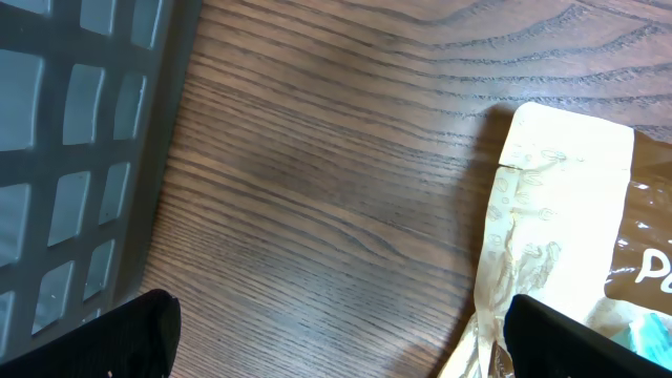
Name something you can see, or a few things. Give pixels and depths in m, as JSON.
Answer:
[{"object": "basket", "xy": [74, 158], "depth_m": 0.111}, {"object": "pouch", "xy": [557, 189], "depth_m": 0.127}]

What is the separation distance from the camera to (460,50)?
0.156 m

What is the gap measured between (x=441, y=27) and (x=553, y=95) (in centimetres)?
5.9

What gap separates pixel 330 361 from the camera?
195 millimetres

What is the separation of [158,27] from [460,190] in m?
0.150

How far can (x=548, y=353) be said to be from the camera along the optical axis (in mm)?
77

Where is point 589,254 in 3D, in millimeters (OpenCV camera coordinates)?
(90, 23, 121)

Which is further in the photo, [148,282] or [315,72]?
[148,282]

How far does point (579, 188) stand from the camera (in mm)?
125

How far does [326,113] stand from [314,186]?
1.48 inches

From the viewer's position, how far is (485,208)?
0.166 meters

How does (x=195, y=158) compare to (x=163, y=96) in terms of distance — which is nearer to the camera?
(x=163, y=96)

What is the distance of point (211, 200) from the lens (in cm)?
19.1

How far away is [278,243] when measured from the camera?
0.188 metres

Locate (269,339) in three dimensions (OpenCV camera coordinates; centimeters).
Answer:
(-4.0, 8.8, 19.9)

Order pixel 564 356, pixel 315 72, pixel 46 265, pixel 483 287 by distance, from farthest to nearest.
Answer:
1. pixel 315 72
2. pixel 483 287
3. pixel 46 265
4. pixel 564 356

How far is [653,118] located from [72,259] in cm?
24.5

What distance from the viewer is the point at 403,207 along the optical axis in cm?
17.3
